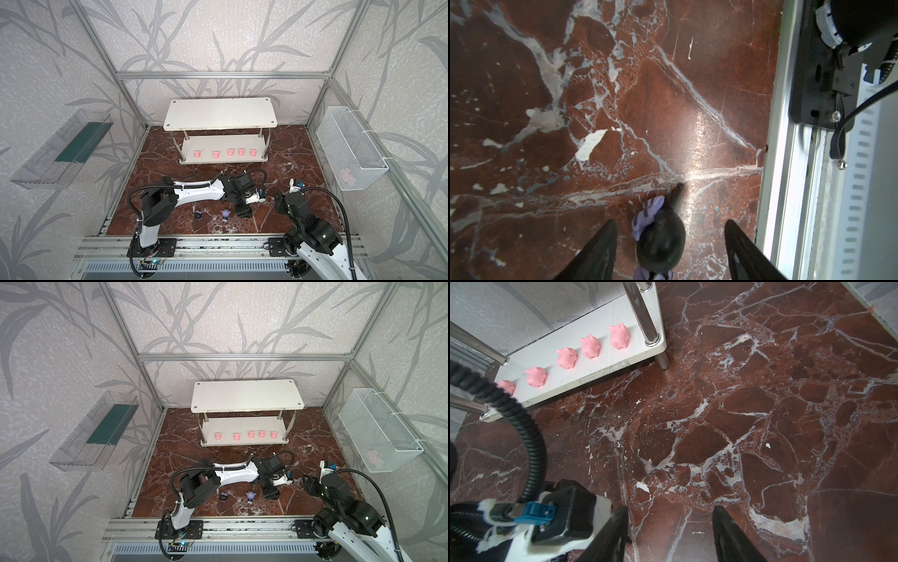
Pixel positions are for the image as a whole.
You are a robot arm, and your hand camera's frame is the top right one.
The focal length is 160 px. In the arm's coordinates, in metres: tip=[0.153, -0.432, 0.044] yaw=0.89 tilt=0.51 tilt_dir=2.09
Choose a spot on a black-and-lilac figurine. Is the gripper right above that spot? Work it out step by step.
Black-and-lilac figurine: at (659, 240)
Spot straight below the gripper: (663, 209)
Gap right in the picture ≈ -0.006 m
Gap up in the picture ≈ -0.010 m
Picture right, in the arm's axes = (cos(yaw), sin(yaw)) = (cos(0.89), sin(0.89)) = (0.629, 0.777)
Picture up, in the arm's axes = (-sin(yaw), cos(yaw)) = (-0.777, 0.629)
Move = gap right * picture right + gap up * picture up = -0.006 * (0.629, 0.777) + (-0.010) * (-0.777, 0.629) = (0.004, -0.011) m
Target = tip + move = (0.153, -0.432) + (0.004, -0.011) = (0.157, -0.443) m
Distance to move = sqrt(0.004^2 + (-0.011)^2) = 0.012 m
Lined up (within 0.02 m)? 0.012 < 0.02, so yes
